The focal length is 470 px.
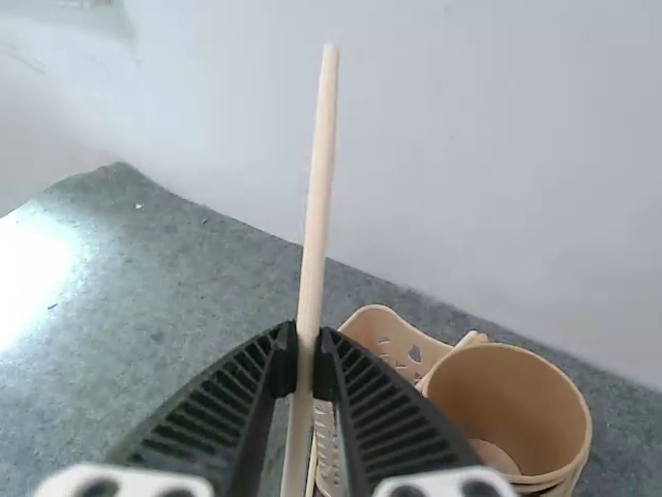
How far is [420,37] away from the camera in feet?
1.171

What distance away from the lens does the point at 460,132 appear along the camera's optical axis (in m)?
0.385

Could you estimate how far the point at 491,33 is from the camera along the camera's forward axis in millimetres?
332

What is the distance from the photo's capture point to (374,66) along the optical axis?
1.274ft

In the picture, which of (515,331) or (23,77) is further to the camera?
(23,77)

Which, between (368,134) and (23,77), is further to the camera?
(23,77)

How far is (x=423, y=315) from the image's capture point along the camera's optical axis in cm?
49.5

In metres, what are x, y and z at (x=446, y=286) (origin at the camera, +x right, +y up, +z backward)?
(0.126, -0.045, -0.495)

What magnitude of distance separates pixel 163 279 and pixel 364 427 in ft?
1.587

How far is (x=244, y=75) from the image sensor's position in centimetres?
45.5

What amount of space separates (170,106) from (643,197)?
1.526 feet

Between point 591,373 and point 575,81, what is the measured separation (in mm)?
268

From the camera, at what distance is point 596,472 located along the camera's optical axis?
1.225 ft

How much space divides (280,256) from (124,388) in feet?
0.701

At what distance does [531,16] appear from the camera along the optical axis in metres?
0.313

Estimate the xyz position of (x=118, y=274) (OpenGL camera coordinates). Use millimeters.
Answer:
(-238, -36, -540)
